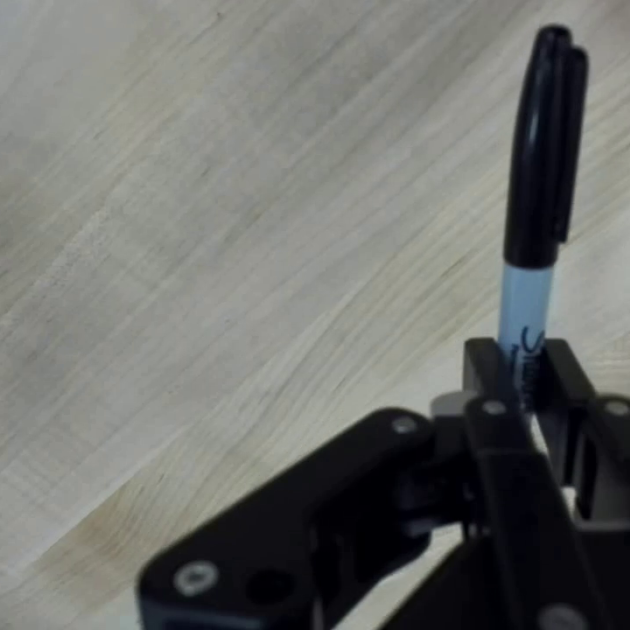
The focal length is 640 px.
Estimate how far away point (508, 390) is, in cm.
13.8
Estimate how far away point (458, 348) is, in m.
0.249
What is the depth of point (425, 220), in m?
0.225
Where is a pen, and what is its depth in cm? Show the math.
Position in the image: (553, 93)
Edges: (506, 214), (569, 222)
Size in pixels = sqrt((569 - 506)^2 + (222 - 214)^2) = 64 px
Real size: about 1.4 cm
Depth = focal length * real size / size in pixels = 640 * 1.4 / 64 = 14.0 cm
